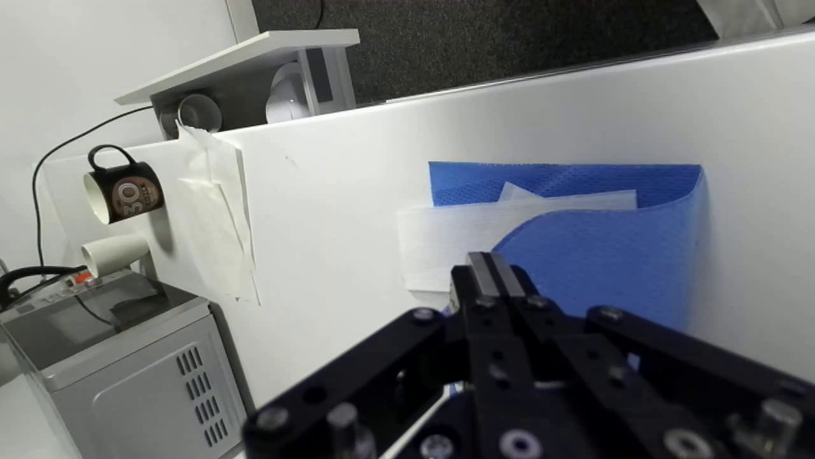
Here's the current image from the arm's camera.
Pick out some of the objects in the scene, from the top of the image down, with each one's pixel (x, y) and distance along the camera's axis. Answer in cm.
1. white plastic object: [287, 101]; 71.1 cm
2. black mug: [118, 194]; 70.6 cm
3. white paper towel: [212, 206]; 64.5 cm
4. white paper towel: [432, 241]; 37.1 cm
5. white cup: [102, 257]; 84.9 cm
6. blue cloth: [640, 261]; 25.6 cm

